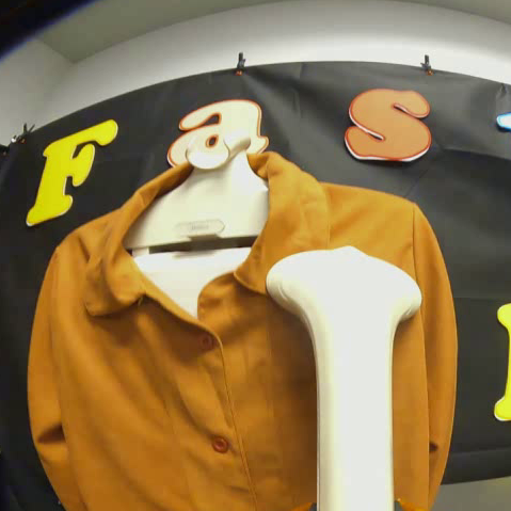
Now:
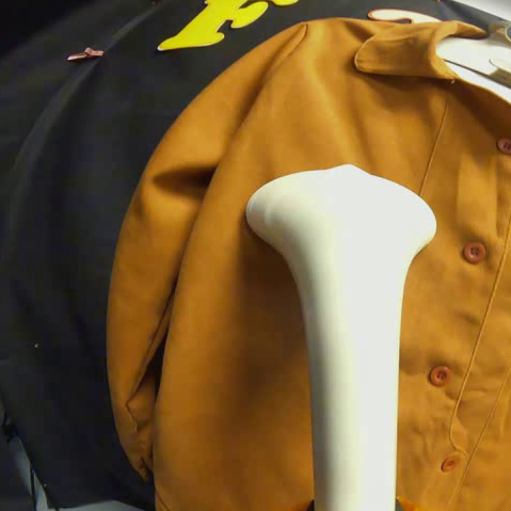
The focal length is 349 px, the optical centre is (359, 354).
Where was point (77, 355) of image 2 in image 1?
hidden
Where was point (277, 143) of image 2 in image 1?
[80, 404]
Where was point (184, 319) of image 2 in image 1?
out of view
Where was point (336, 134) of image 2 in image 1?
[104, 386]
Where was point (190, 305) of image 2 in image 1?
[95, 509]
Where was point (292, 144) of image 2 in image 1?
[87, 403]
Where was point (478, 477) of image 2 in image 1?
out of view
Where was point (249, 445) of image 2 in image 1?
out of view
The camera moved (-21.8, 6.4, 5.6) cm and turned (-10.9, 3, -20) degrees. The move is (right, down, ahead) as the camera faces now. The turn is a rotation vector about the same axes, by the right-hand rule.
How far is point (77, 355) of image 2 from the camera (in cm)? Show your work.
In image 1: hidden, so can't triangulate
Depth by eye: about 62.1 cm
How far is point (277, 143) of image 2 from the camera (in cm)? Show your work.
In image 1: (80, 404)
Lens distortion: too large to triangulate
Depth by eye: about 17.5 cm
